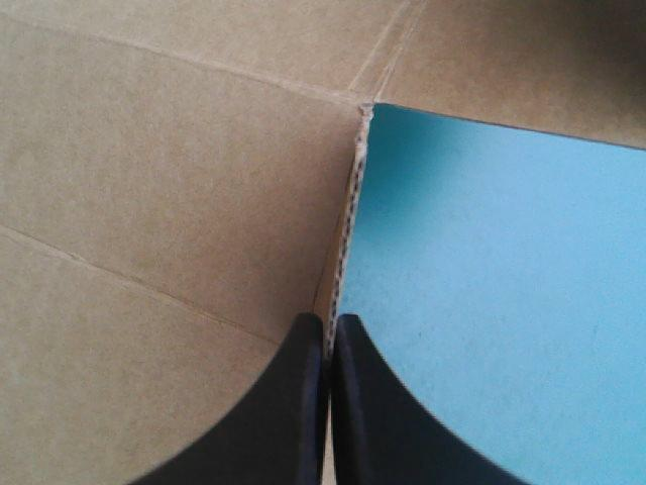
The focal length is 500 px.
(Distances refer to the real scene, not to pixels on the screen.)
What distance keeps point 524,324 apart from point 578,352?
40mm

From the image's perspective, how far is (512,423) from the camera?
0.318 meters

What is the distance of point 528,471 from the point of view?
1.034 feet

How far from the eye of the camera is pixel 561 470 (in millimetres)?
318

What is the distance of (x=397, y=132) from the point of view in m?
0.337

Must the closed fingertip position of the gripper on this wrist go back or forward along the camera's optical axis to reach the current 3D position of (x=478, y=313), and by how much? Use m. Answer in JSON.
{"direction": "forward", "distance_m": 0.203}

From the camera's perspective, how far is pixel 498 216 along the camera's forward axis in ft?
1.103

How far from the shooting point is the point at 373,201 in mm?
329

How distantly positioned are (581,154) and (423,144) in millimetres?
112

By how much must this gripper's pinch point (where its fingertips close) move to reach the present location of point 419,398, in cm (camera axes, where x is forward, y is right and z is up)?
(19.2, 6.0, -8.0)

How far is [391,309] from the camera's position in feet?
1.051

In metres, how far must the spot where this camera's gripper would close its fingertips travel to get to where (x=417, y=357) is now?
0.212

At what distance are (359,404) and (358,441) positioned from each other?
0.010 meters

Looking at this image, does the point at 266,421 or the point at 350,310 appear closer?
the point at 266,421

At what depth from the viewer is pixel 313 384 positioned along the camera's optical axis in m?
0.088

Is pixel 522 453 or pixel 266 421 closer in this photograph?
pixel 266 421

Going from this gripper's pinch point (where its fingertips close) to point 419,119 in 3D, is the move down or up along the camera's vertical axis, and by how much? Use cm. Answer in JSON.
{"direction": "up", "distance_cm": 10.0}

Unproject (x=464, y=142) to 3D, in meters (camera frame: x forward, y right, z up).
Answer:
(0.341, 0.097, 0.052)

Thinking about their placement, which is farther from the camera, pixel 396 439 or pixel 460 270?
pixel 460 270

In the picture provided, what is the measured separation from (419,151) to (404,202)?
0.122 feet

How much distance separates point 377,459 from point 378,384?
0.023 metres

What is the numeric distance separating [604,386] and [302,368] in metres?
0.312

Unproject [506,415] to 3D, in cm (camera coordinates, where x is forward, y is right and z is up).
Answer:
(31.8, 11.7, -12.4)

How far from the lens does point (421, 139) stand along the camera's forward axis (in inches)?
13.32

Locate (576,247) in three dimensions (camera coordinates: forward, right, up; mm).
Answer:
(338, 172, -19)
